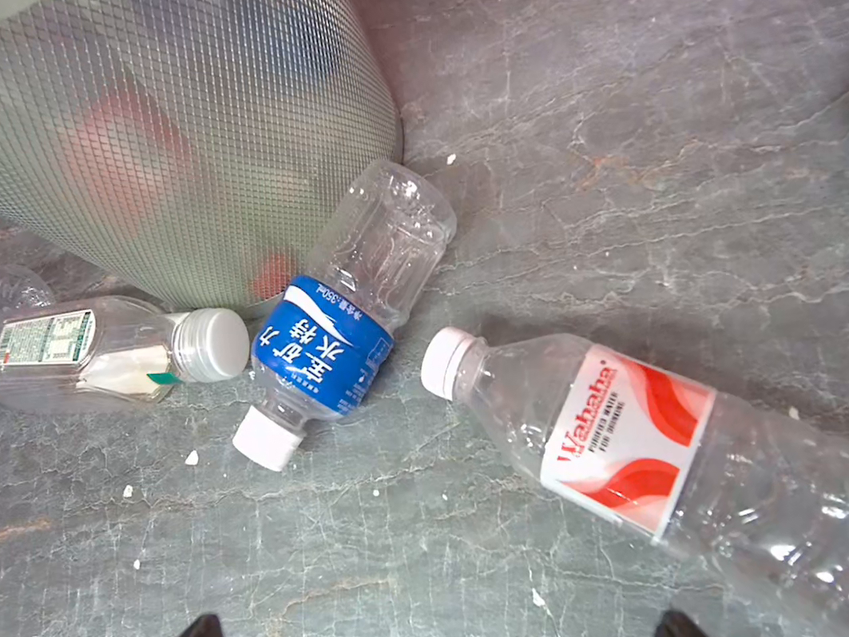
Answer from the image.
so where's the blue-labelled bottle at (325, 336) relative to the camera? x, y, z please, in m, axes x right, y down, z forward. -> (-0.051, -0.001, 0.262)
